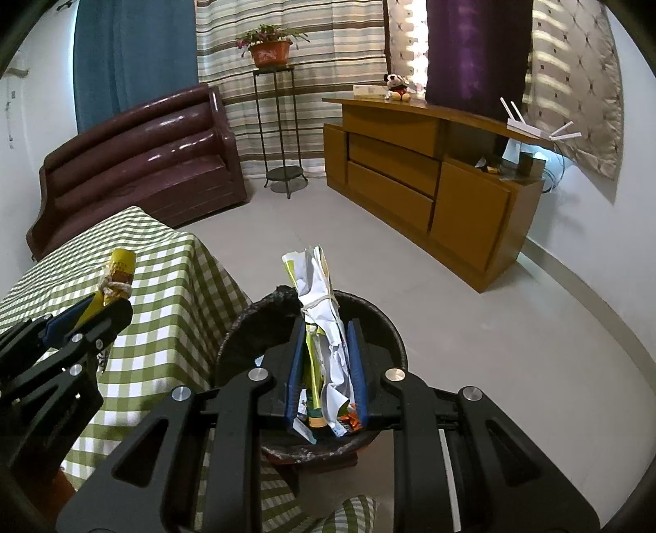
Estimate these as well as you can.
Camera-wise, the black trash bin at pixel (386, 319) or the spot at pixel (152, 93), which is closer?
The black trash bin at pixel (386, 319)
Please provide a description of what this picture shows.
A gripper holds a crumpled white wrapper over a black-lined bin in a room with a maroon sofa, a wooden desk, a potted plant on a stand and a green checkered cloth.
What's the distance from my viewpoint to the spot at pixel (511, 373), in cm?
Approx. 64.4 centimeters
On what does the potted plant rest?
On a tall, thin-legged stand
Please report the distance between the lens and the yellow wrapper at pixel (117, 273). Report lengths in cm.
Approx. 11.9 centimeters
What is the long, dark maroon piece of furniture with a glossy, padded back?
A sofa
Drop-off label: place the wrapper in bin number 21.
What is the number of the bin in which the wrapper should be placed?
The wrapper should be placed in bin number 21.
